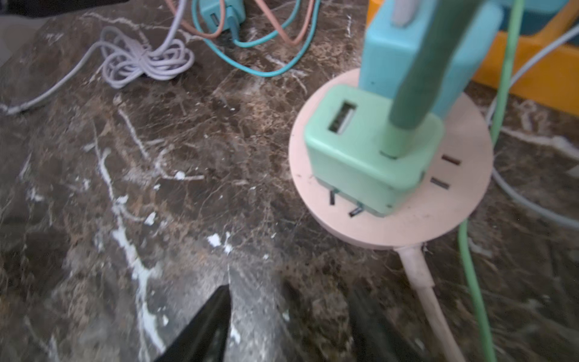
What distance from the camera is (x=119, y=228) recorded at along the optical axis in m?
0.169

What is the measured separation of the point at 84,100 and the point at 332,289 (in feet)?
1.087

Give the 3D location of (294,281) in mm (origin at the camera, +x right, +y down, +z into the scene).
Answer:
(3, 59, 125)

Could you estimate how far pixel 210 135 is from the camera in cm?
17.7

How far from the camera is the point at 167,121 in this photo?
0.195 m

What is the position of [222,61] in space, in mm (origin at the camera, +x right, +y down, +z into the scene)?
(-68, -110, 204)

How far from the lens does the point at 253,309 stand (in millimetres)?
125

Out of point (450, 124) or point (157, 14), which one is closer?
point (450, 124)

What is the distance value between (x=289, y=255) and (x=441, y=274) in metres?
0.084

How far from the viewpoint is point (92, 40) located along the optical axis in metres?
0.281

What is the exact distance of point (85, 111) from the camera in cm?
23.3

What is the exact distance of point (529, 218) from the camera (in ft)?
0.351

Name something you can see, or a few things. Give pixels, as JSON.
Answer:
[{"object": "green cable", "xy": [417, 78]}]

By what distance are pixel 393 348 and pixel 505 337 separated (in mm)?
84

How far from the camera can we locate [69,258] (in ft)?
0.566

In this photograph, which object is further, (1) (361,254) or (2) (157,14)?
(2) (157,14)

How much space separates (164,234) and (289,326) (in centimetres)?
11.2

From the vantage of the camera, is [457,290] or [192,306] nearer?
[457,290]
